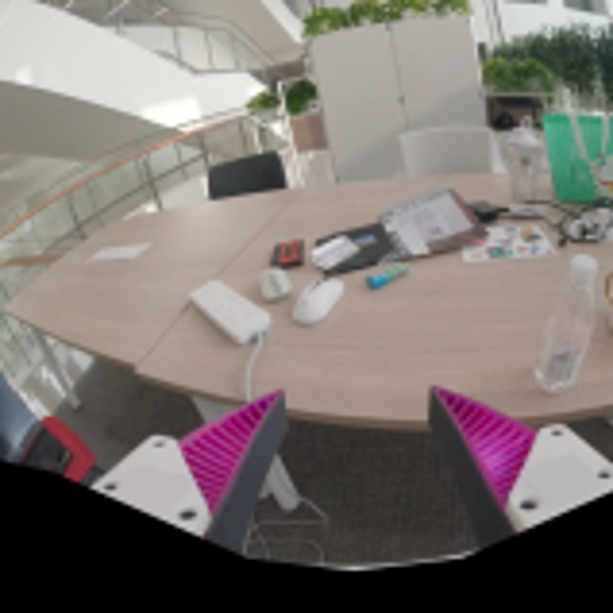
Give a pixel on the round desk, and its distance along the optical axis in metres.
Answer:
(156,267), 1.003 metres

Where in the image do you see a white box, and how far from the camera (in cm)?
[229,314], 62.1 cm

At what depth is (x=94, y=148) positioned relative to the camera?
2.705 metres

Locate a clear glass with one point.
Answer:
[564,341]

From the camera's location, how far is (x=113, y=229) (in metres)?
1.753

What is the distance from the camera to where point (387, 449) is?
1271 millimetres

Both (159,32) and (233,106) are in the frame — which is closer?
(159,32)

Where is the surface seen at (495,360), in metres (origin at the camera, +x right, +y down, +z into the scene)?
(0.253, 0.081, 0.405)

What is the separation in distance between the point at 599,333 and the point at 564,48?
175.89 inches

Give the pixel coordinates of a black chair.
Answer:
(248, 175)

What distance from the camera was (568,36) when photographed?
1976 mm

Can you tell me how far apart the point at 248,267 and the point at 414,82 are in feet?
8.659

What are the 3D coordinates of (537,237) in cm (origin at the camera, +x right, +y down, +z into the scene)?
(51.3, -14.4, 61.3)

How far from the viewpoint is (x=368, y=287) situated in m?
0.631

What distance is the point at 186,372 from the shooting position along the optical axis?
1.822ft

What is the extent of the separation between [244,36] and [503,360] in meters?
6.551

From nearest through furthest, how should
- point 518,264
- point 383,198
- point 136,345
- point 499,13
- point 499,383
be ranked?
point 499,383
point 518,264
point 136,345
point 383,198
point 499,13

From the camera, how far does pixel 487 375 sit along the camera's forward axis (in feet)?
1.280

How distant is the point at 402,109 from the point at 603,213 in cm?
253.4

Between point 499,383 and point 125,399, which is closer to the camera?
point 499,383

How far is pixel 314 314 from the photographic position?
579 mm
